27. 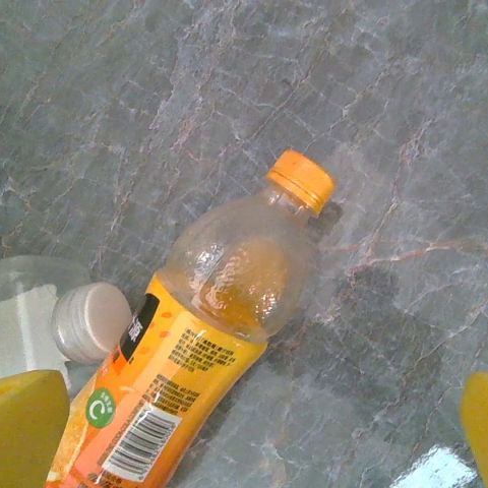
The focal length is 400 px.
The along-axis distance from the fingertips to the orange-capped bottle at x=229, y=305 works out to 67mm.
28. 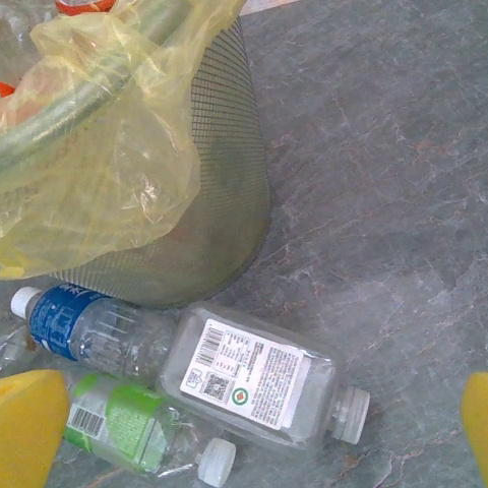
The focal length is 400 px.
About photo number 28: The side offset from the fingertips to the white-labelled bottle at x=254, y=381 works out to 7mm to the left.
